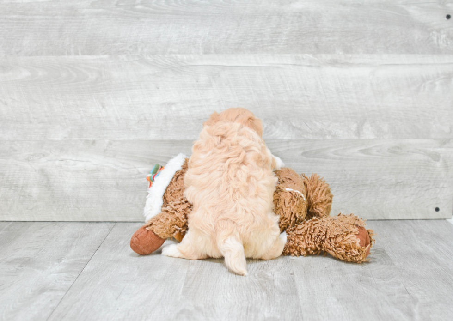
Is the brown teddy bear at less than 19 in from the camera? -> no
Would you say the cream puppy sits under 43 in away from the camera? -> yes
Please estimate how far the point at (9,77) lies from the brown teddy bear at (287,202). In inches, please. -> 20.4 in
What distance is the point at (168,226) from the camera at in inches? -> 34.8 in
